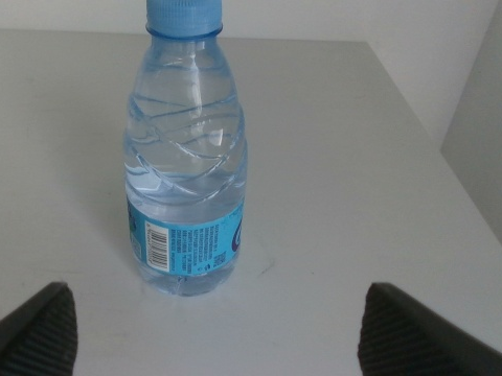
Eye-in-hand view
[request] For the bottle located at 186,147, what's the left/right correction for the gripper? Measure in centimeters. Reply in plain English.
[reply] To line the gripper up with the bottle located at 186,147, it needs to move 1.2 centimeters to the left.
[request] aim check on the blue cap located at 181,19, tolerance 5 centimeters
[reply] no
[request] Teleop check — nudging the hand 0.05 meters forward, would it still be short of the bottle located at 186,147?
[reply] yes
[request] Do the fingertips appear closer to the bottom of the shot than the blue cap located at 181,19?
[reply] Yes.
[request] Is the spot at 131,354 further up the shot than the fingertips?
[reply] No.
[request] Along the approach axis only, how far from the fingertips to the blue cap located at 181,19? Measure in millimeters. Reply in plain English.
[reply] For the fingertips to be even with the blue cap located at 181,19, the arm must advance 102 millimeters.
